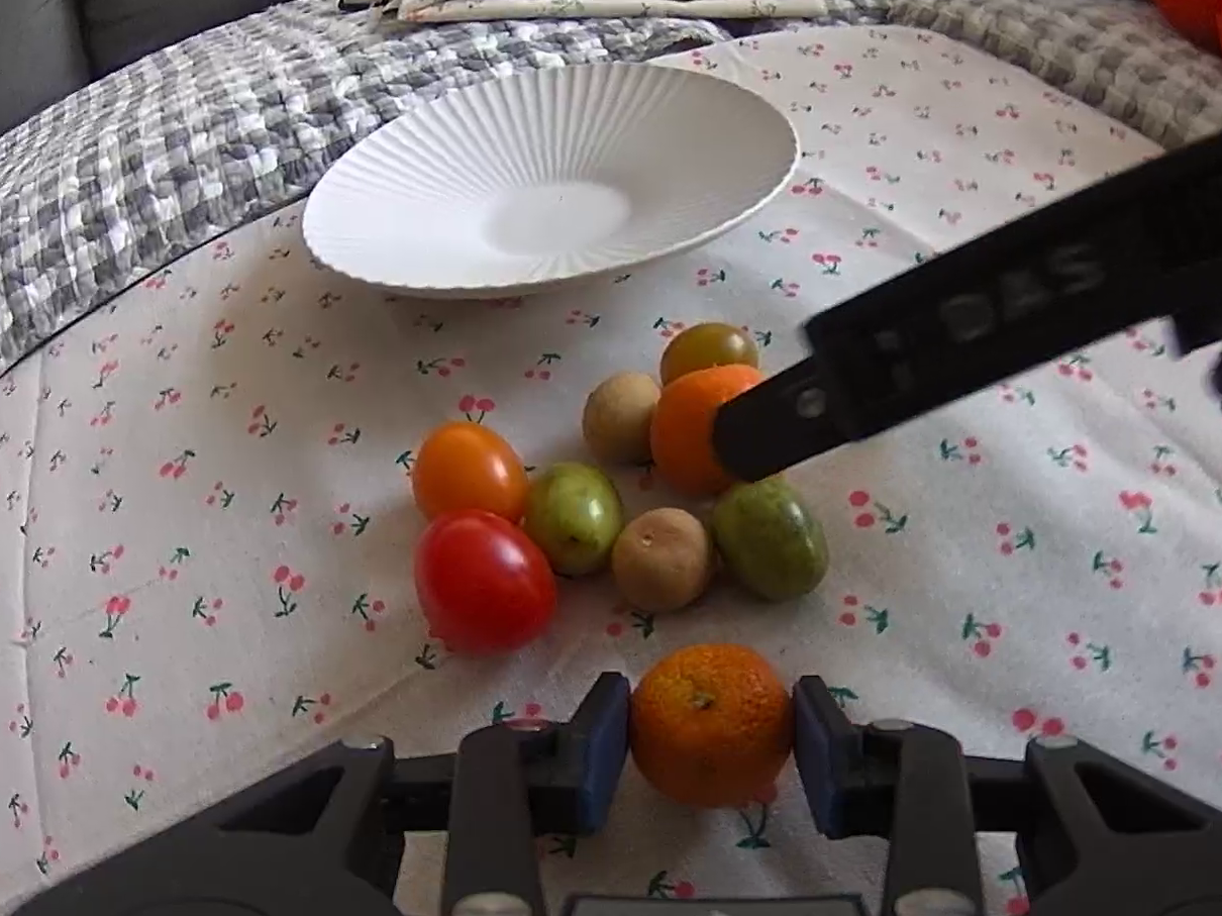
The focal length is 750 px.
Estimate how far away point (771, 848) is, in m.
0.161
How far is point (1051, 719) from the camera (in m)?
0.176
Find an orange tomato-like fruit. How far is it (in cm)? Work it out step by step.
Location: (713, 721)
Edge pixels: (710, 644), (710, 806)
Apparent size = 806 − 644 = 162 px
Real size ≈ 3.2 cm
Distance = focal length × real size ÷ apparent size = 750 × 3.2 ÷ 162 = 14.8 cm
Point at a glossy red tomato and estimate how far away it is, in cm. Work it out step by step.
Location: (483, 581)
Edge pixels: (473, 510), (497, 652)
Apparent size = √((497 − 473)² + (652 − 510)²) = 144 px
Real size ≈ 3.6 cm
Distance = focal length × real size ÷ apparent size = 750 × 3.6 ÷ 144 = 18.8 cm
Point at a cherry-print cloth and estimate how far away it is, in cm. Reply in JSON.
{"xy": [164, 534], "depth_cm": 21.9}
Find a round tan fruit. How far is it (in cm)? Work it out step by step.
Location: (663, 552)
Edge pixels: (617, 583), (708, 538)
Apparent size = √((708 − 617)² + (583 − 538)²) = 102 px
Real size ≈ 2.6 cm
Distance = focal length × real size ÷ apparent size = 750 × 2.6 ÷ 102 = 19.1 cm
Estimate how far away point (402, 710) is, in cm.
18.2
